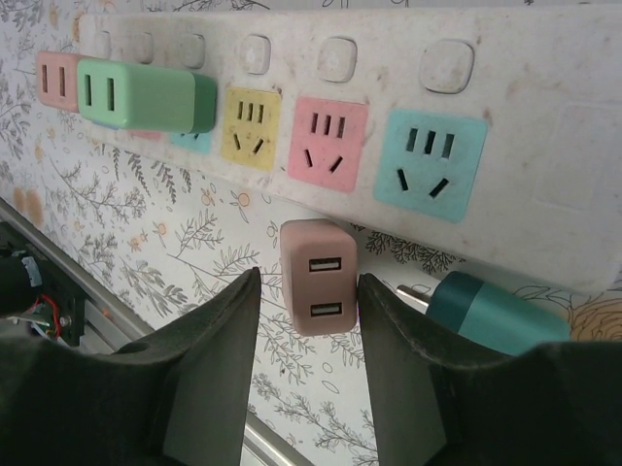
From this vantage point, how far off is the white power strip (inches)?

5.4 in

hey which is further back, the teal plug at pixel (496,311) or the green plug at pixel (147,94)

the green plug

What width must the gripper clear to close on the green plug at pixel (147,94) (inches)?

1.0 in

